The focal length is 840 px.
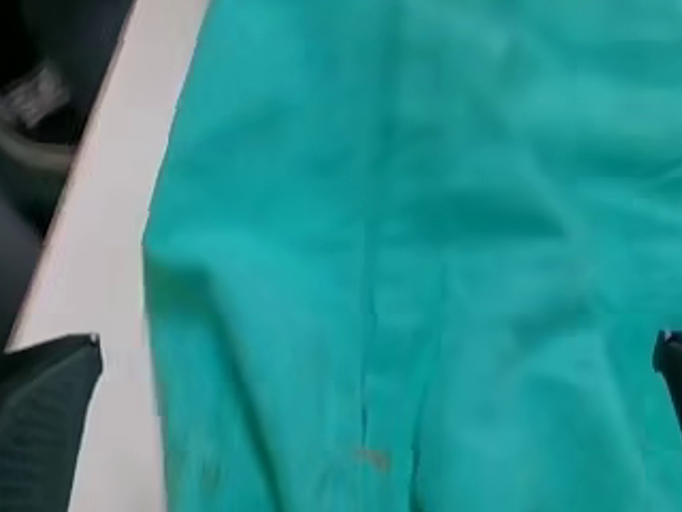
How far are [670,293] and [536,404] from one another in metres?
0.058

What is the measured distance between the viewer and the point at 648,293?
21.7 centimetres

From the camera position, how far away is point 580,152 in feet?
0.776

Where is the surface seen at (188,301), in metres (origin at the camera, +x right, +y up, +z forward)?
(-0.035, -0.010, 0.190)

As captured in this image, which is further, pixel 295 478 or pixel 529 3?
pixel 529 3

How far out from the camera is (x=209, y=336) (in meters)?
0.186

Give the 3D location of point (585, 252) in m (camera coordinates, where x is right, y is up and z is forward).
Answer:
(0.061, 0.001, 0.215)

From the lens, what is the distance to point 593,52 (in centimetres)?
26.5

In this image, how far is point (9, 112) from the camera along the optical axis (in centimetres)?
91.8

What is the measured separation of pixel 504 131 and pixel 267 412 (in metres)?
0.104

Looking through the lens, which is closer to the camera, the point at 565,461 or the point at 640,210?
the point at 565,461

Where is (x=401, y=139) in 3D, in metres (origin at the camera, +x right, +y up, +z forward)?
(0.016, 0.031, 0.224)

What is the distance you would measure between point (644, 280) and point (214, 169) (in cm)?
11.3

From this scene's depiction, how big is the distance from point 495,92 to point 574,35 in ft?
0.164

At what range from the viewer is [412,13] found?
0.248m

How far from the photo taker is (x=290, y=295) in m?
0.191

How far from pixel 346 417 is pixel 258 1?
4.99 inches

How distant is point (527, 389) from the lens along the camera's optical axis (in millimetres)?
187

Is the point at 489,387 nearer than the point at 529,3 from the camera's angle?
Yes

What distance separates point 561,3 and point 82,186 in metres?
0.164

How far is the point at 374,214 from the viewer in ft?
0.698
